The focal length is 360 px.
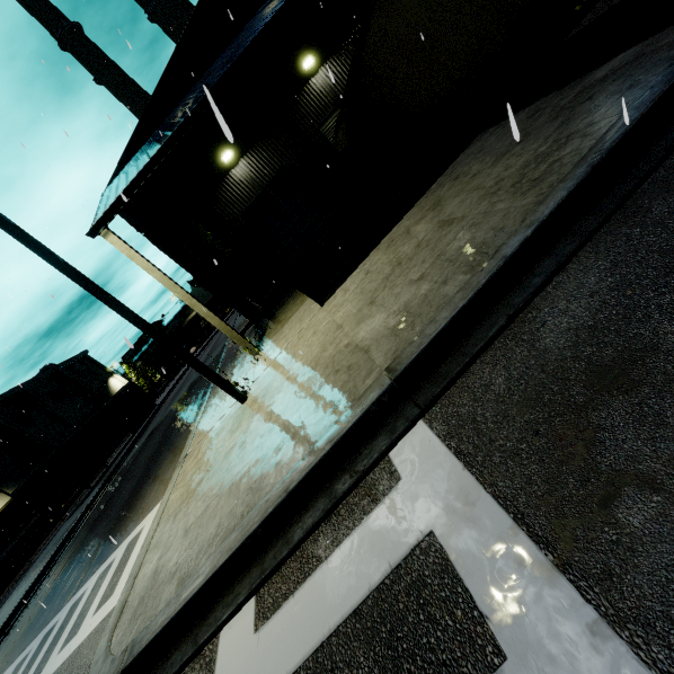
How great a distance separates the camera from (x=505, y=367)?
116 inches

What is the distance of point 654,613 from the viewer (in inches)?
54.0

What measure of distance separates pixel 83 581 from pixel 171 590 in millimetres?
7733

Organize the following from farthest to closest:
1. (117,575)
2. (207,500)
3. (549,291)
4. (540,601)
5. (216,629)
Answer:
(117,575) → (207,500) → (216,629) → (549,291) → (540,601)

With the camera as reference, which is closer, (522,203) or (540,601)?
(540,601)

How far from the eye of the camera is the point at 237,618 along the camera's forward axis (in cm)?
341

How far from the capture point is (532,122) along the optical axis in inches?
237

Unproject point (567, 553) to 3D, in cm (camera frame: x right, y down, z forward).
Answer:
(114, 108, 173)

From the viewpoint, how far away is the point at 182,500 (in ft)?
21.6

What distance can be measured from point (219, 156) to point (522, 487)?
16.7 metres

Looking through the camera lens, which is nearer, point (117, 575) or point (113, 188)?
point (117, 575)

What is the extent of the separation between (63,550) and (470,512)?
71.9ft

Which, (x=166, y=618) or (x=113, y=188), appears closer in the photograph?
(x=166, y=618)

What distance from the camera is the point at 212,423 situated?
928 cm

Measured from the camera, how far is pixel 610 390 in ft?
7.01

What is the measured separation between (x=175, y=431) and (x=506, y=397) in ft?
52.4

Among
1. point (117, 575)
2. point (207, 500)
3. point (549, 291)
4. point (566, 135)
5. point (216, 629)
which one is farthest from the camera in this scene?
point (117, 575)

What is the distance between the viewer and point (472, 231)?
4.76m

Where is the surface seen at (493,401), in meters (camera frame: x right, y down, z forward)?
(1.23, 0.52, 2.80)

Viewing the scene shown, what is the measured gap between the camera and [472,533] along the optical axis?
218 centimetres

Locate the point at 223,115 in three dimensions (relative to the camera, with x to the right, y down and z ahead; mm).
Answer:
(-4585, -8958, 15009)

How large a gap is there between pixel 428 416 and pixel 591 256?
198 centimetres

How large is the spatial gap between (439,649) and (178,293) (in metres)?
10.5
